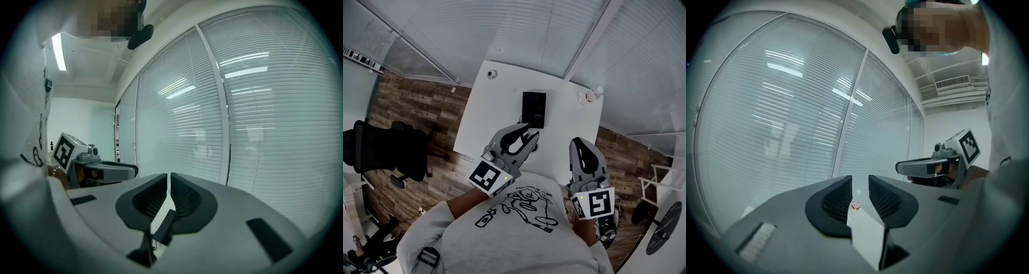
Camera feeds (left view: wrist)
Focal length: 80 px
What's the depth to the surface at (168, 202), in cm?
roughly 51.6 cm

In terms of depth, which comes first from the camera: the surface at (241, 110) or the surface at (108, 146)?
the surface at (241, 110)

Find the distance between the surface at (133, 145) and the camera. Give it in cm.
roughly 112.6 cm

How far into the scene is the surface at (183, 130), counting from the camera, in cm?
roughly 58.5 cm

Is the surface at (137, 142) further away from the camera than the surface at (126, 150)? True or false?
false

